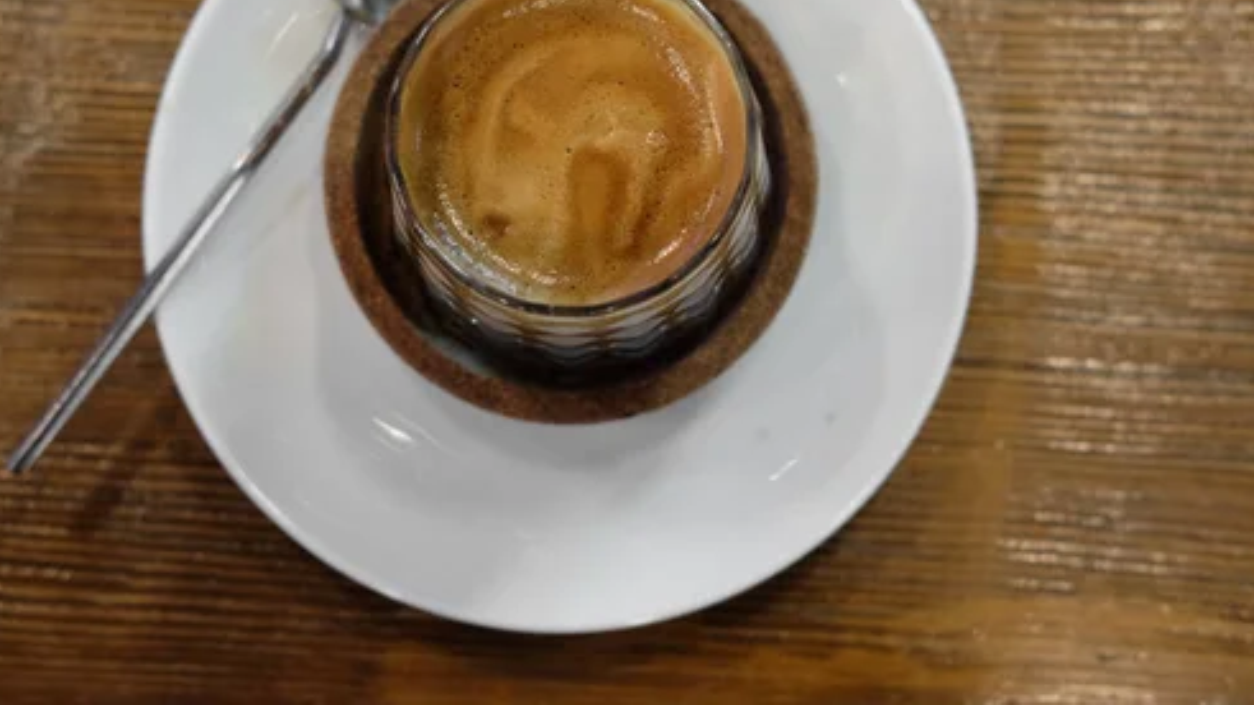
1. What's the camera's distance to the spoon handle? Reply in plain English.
Looking through the camera, the spoon handle is about 0.367 meters away.
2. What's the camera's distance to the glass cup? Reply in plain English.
Looking through the camera, the glass cup is about 0.334 meters away.
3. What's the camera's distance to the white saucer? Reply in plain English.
Looking through the camera, the white saucer is about 0.365 meters away.
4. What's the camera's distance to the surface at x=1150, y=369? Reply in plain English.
Looking through the camera, the surface at x=1150, y=369 is about 0.399 meters away.
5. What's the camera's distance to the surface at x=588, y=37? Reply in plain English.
Looking through the camera, the surface at x=588, y=37 is about 0.353 meters away.
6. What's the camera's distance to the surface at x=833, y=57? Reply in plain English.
Looking through the camera, the surface at x=833, y=57 is about 0.370 meters away.
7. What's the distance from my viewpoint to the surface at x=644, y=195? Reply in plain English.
From the lens, the surface at x=644, y=195 is about 0.346 meters away.
